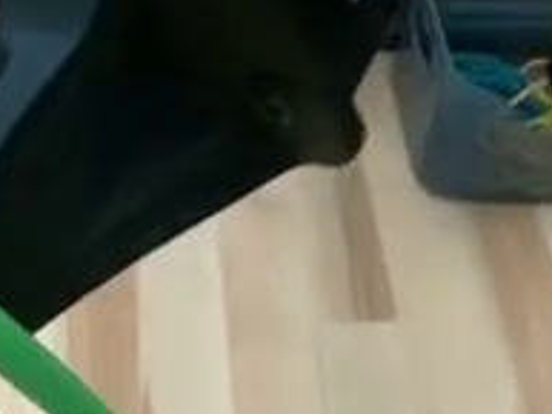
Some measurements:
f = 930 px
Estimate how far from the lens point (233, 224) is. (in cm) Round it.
roughly 53 centimeters

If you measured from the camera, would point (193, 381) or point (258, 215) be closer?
point (193, 381)

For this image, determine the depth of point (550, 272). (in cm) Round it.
roughly 54 centimeters

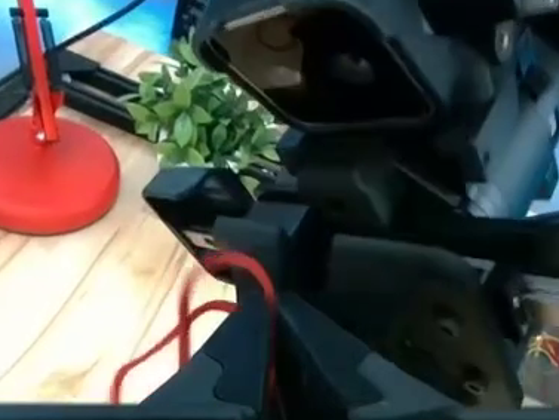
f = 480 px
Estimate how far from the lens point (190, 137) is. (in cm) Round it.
roughly 40 centimeters

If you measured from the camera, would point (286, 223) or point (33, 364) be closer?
point (286, 223)

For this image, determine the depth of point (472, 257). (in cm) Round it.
roughly 11 centimeters

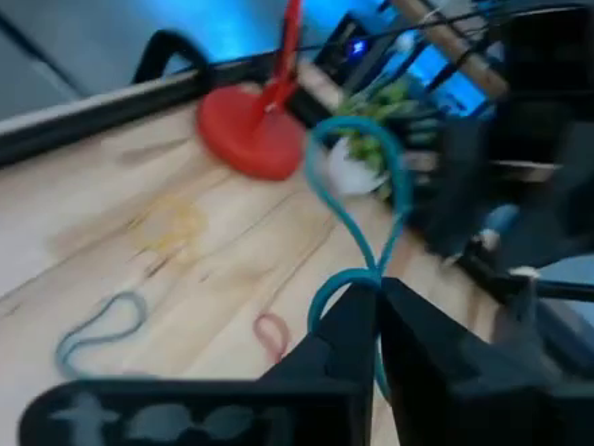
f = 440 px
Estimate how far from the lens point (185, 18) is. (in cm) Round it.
roughly 246 centimeters

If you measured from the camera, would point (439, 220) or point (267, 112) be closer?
point (439, 220)

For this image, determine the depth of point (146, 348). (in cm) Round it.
roughly 36 centimeters

